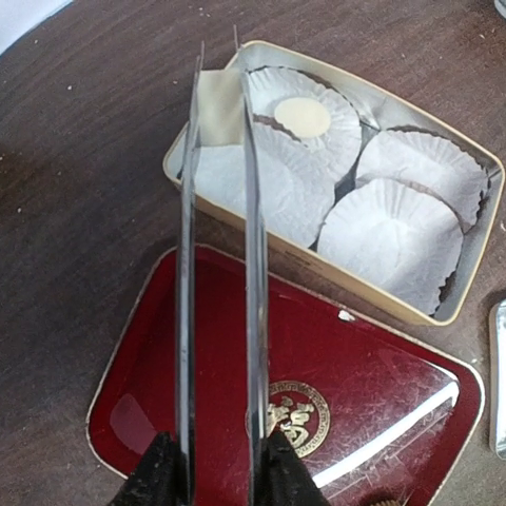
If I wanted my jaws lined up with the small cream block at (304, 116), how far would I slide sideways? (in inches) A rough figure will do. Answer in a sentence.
Lining my fingers up with the small cream block at (304, 116) takes a sideways move of 2 inches right.

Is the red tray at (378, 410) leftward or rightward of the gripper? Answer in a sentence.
The red tray at (378, 410) is positioned to the gripper's right.

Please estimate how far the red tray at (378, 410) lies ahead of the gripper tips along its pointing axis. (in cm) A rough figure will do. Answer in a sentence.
The red tray at (378, 410) lies ahead of the gripper tips, along the gripper axis, by 8 centimeters.

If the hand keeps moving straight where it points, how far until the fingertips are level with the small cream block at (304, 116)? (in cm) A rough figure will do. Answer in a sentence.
Only counting the approach direction, the small cream block at (304, 116) is forward of the fingertip plane by 18 centimeters.

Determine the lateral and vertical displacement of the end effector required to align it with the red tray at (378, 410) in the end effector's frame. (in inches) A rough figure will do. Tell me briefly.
Shift 4 inches right and 3 inches down.

